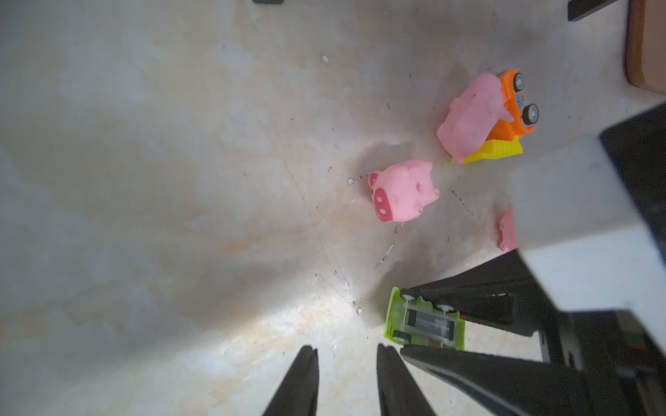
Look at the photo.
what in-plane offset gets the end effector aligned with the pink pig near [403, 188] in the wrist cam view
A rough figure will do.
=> Right: 3 cm, up: 4 cm
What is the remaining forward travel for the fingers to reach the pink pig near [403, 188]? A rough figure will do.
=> About 5 cm
